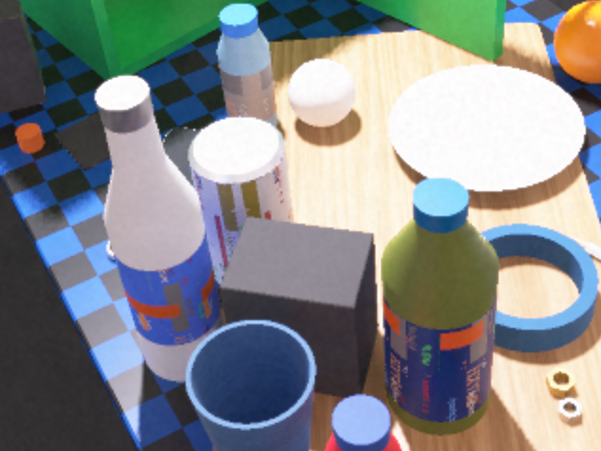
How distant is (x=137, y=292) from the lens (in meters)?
0.65

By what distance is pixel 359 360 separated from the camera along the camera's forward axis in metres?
0.67

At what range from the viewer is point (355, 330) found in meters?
0.64

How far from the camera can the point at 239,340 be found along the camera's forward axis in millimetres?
629

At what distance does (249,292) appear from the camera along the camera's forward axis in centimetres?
63.8
